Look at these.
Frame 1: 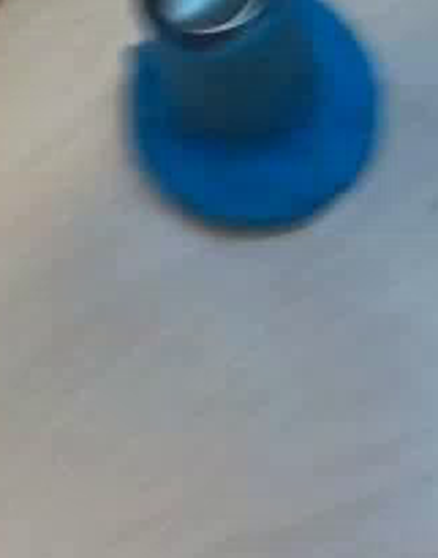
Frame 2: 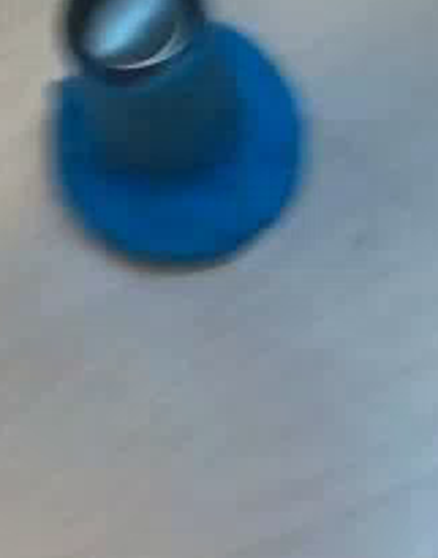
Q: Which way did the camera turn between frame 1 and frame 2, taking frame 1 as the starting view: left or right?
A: Right
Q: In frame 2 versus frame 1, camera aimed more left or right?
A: Right
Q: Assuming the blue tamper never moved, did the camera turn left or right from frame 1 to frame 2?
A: Right
